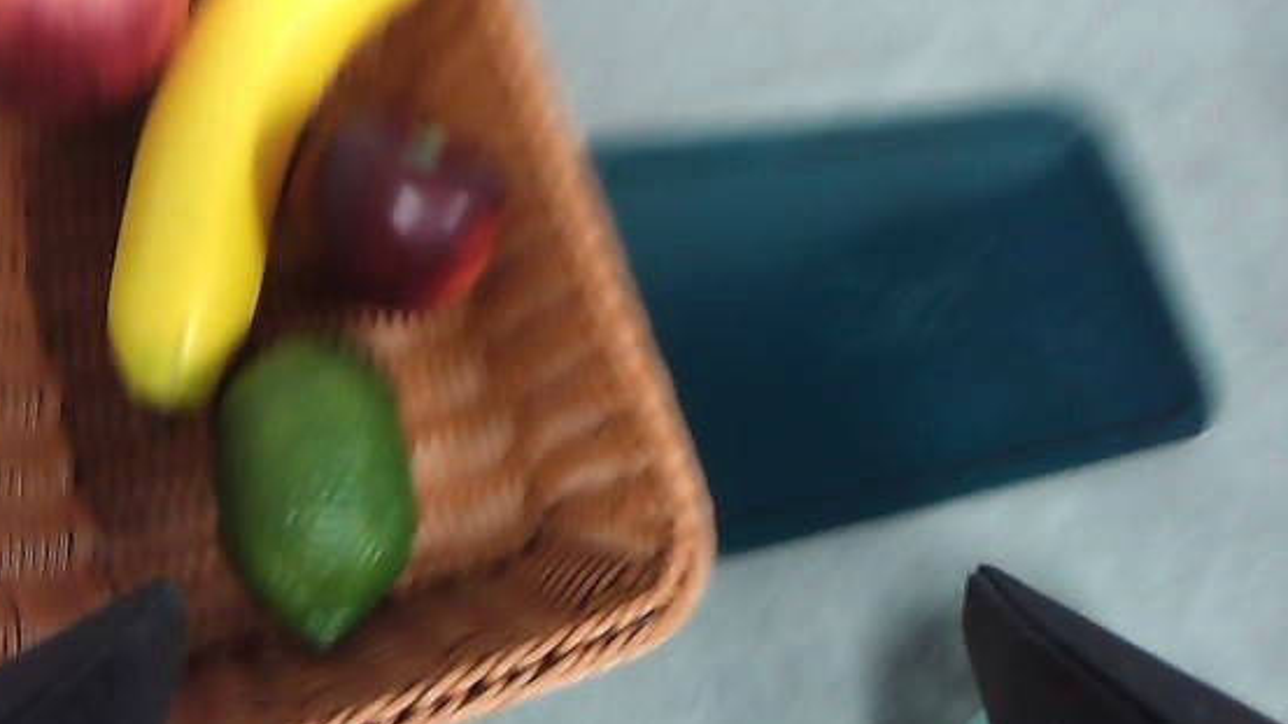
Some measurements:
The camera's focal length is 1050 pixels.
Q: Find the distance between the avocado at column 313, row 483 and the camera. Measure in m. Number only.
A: 0.280
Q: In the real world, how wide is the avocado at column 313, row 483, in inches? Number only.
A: 2.0
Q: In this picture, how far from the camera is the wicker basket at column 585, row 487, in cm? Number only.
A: 33.1
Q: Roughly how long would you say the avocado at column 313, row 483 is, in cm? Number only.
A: 8.5
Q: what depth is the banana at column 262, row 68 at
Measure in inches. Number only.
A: 12.6
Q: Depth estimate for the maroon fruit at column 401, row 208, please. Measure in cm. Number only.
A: 30.2
